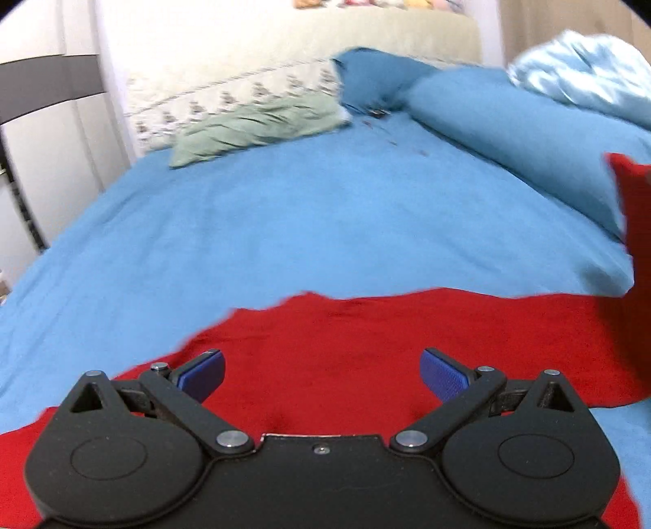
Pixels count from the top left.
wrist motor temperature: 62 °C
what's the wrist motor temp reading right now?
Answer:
62 °C
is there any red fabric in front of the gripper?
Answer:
Yes, there is.
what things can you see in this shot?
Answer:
A bed with a blue sheet, blue and green-grey pillows, a red cloth, a blue-and-white bundled cloth and a white wardrobe or cabinet.
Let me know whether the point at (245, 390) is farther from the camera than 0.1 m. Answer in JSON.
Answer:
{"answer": true}
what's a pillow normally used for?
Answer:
It supports your head while you sleep or rest.
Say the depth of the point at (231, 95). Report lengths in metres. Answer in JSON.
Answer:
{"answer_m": 1.181}
